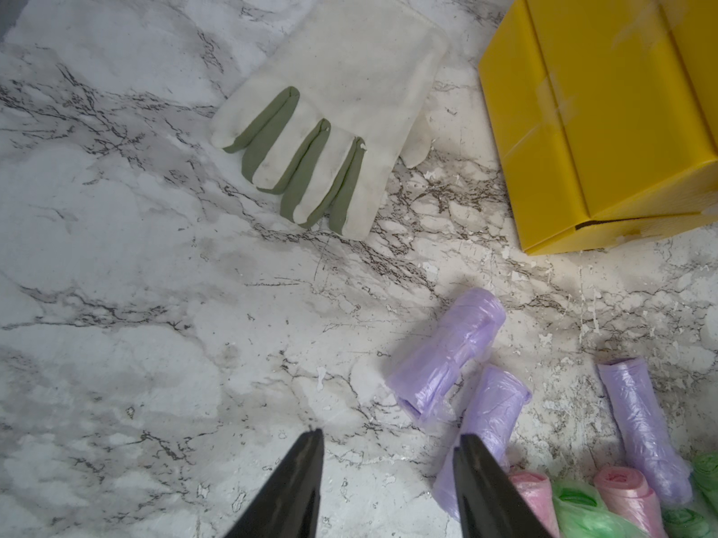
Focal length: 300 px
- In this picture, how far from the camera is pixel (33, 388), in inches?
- Around 7.7 in.
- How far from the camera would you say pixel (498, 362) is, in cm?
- Around 24.6 cm.
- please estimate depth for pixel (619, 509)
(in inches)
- Around 8.1 in.
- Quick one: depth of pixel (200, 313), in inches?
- Around 8.7 in.
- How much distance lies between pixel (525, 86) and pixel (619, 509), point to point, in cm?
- Around 32.7 cm.
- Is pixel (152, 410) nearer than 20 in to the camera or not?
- Yes.
